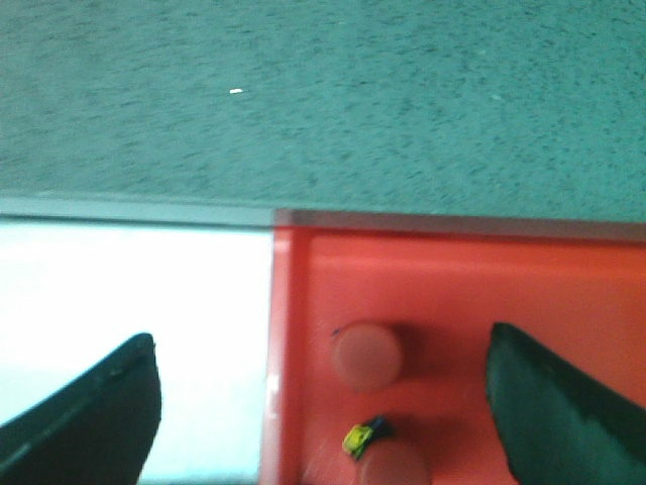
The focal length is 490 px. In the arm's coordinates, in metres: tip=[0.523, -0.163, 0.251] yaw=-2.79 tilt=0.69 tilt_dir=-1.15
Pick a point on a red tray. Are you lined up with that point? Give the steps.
Red tray: pixel (440, 288)
Going straight down, the gripper lands at: (345, 384)
Gap right in the picture ≈ 0.067 m
Gap up in the picture ≈ 0.063 m
Picture right, in the arm's axes = (cos(yaw), sin(yaw)) = (cos(-2.79), sin(-2.79)) = (-0.939, -0.344)
Picture up, in the arm's axes = (-sin(yaw), cos(yaw)) = (0.344, -0.939)
Move = gap right × picture right + gap up × picture up = 0.067 × (-0.939, -0.344) + 0.063 × (0.344, -0.939) = (-0.041, -0.082) m
Target = tip + move = (0.523, -0.163) + (-0.041, -0.082) = (0.482, -0.245) m
Distance to move = √((-0.041)² + (-0.082)²) = 0.092 m
Lined up (within 0.02 m)? 0.092 ≥ 0.02, so no
